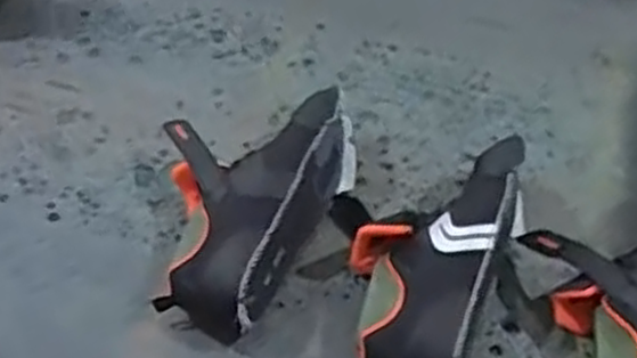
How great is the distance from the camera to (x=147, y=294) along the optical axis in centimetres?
78.1

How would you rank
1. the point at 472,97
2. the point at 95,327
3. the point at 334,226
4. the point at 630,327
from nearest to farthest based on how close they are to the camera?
the point at 630,327
the point at 95,327
the point at 334,226
the point at 472,97

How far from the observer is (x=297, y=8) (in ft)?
3.392

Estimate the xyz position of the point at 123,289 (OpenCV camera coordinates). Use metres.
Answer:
(-0.179, 0.101, 0.786)

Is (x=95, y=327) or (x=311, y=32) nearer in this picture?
(x=95, y=327)

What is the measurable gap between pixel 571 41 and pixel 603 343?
410 mm

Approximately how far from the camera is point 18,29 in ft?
3.284

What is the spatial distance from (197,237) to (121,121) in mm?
212

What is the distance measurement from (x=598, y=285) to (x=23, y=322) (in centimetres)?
49.6

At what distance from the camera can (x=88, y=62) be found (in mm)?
976

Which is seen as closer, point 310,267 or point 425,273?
point 425,273

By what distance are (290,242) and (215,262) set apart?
0.079m

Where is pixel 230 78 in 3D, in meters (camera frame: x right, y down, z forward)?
(-0.097, -0.111, 0.960)

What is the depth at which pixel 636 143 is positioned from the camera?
3.042 ft

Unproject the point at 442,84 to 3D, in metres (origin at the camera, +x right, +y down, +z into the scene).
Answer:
(0.134, -0.102, 0.970)

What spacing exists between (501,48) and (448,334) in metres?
0.426

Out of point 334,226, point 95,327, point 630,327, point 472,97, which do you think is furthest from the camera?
point 472,97

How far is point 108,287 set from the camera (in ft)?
2.575

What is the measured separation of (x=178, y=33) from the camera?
1.011m

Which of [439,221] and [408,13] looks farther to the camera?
[408,13]

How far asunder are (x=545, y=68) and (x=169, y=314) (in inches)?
19.37

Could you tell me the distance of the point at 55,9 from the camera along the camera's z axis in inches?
40.62

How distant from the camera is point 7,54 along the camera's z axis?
3.228ft
